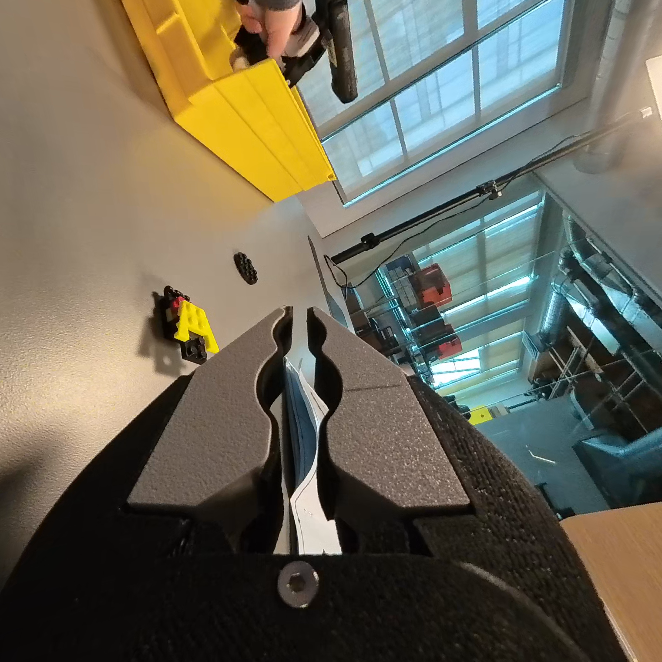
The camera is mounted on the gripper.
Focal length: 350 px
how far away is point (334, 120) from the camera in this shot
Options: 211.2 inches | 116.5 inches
116.5 inches
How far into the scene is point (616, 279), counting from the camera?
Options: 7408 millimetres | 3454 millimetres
3454 millimetres
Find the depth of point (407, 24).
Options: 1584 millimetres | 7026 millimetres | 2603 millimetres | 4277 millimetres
2603 millimetres
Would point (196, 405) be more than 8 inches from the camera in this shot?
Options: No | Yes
No
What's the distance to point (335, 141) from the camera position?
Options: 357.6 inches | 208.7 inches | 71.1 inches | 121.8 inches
121.8 inches
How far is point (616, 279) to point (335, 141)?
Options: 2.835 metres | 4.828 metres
2.835 metres
